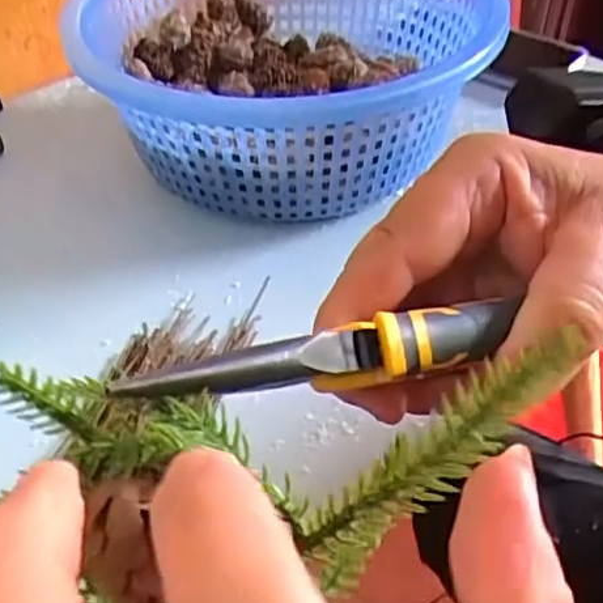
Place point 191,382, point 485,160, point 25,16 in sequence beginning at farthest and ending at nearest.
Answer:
point 25,16 > point 485,160 > point 191,382

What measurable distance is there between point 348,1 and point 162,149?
232mm

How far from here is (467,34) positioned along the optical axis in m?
0.525

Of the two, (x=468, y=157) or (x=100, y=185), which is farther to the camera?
(x=100, y=185)

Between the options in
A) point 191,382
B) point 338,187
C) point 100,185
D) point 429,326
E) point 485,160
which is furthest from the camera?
point 100,185

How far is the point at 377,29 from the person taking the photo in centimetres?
59.7

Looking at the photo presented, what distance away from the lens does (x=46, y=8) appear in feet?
2.090

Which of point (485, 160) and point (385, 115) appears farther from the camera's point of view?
point (385, 115)

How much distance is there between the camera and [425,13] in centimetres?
55.7

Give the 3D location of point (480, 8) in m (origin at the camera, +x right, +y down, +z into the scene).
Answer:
(0.119, -0.194, 0.505)

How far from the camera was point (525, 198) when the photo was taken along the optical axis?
209mm

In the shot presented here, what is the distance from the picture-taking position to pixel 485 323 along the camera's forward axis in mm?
192

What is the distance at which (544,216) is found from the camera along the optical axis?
8.29 inches

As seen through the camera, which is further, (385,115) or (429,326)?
(385,115)

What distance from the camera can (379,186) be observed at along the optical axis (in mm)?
467

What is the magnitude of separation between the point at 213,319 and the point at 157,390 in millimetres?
282

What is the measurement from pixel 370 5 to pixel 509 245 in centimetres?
43.6

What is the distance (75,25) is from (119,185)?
0.114 metres

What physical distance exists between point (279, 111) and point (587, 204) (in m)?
0.217

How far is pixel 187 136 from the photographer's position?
16.78 inches

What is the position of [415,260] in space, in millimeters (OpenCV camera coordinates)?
(31, -11, 205)

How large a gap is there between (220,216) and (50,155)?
0.152 meters

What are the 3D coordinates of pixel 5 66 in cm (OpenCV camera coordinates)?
(-24.6, -19.5, 62.6)
